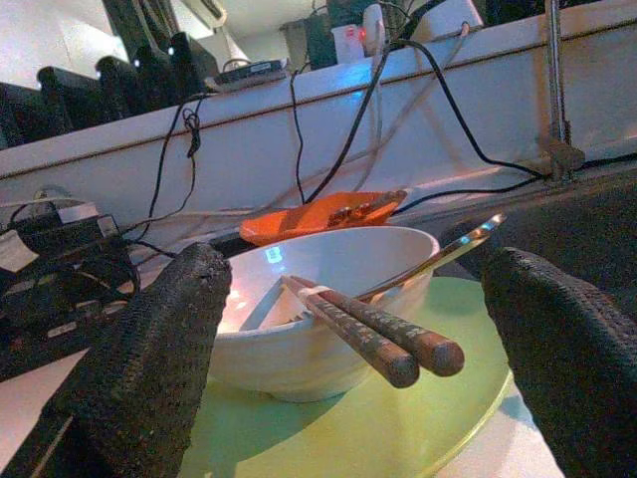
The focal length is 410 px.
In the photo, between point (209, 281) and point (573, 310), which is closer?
point (573, 310)

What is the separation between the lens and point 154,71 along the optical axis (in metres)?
0.652

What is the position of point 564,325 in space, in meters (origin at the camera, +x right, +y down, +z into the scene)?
(0.043, 0.015, 0.070)

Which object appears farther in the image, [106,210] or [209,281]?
[106,210]

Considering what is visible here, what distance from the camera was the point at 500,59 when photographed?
593 mm

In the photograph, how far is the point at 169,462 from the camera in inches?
2.66

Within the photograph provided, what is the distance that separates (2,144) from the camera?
2.220 ft

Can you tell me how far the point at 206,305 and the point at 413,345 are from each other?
0.155 feet

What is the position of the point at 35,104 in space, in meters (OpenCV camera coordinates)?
(-0.495, -0.239, 0.693)

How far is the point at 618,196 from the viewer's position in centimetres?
54.4

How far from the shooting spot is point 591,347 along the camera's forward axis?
0.210 ft

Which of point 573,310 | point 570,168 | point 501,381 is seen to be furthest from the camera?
point 570,168

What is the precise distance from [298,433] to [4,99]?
75.6cm

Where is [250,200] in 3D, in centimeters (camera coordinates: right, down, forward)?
(-11.2, -6.4, 63.4)

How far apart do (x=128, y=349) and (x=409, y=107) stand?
604mm

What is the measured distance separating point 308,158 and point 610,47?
1.575ft

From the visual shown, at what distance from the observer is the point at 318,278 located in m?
0.305

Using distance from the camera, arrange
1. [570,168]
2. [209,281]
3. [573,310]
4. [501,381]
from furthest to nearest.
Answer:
1. [570,168]
2. [501,381]
3. [209,281]
4. [573,310]

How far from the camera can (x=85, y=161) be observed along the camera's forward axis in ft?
2.108

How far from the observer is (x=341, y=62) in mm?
630

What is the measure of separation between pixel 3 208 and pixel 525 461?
784mm

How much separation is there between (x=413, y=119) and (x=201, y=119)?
320 mm

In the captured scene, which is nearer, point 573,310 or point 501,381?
point 573,310
